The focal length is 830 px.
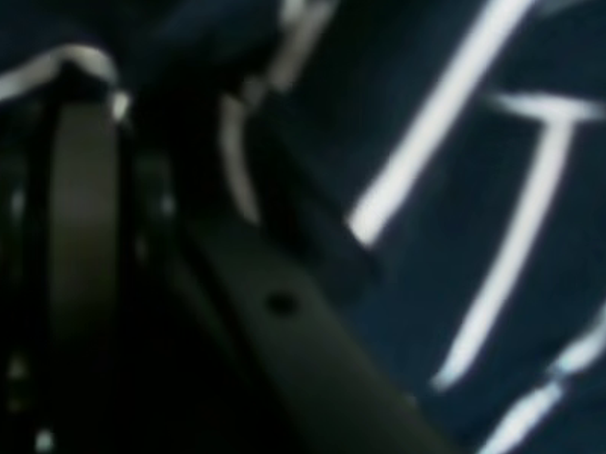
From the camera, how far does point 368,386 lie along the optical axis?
0.074 m

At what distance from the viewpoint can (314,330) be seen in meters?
0.080

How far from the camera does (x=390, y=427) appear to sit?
69mm

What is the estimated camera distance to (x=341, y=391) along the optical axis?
0.073m

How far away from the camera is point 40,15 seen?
0.116 metres
